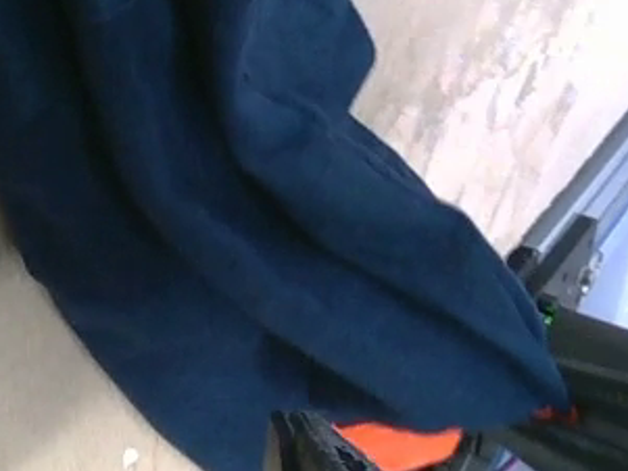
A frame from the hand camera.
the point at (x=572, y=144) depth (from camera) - 49.6 cm
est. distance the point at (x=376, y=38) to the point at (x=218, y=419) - 12.0 cm
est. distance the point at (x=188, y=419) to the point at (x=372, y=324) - 5.3 cm
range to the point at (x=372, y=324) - 16.8 cm
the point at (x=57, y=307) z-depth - 17.4 cm
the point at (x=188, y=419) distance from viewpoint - 19.6 cm
